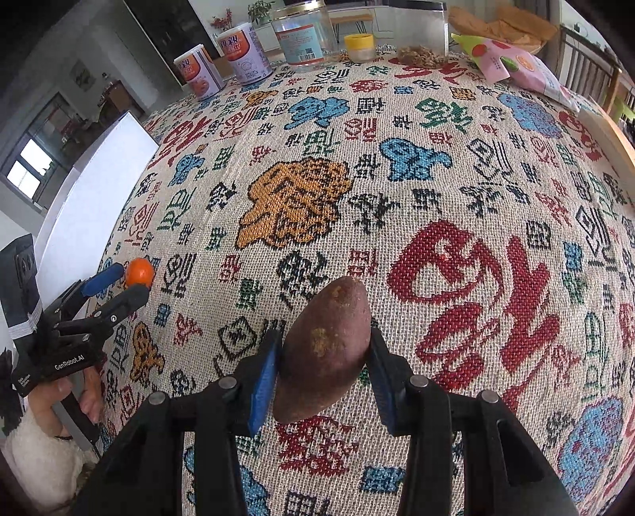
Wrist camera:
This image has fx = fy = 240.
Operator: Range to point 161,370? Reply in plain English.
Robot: About 0.156 m.
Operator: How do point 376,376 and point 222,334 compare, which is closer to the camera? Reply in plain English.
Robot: Point 376,376 sits closer.
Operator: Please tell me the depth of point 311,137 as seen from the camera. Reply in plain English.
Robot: Looks like 0.210 m.
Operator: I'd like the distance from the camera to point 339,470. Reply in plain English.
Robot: Somewhere near 0.105 m.
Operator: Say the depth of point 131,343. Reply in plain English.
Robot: I'd say 0.176 m.
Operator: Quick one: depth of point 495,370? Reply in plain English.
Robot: It's roughly 0.105 m from the lens.
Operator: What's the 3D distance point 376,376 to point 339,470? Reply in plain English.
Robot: ~0.073 m
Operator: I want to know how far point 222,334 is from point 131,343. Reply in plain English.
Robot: Straight line: 0.120 m.
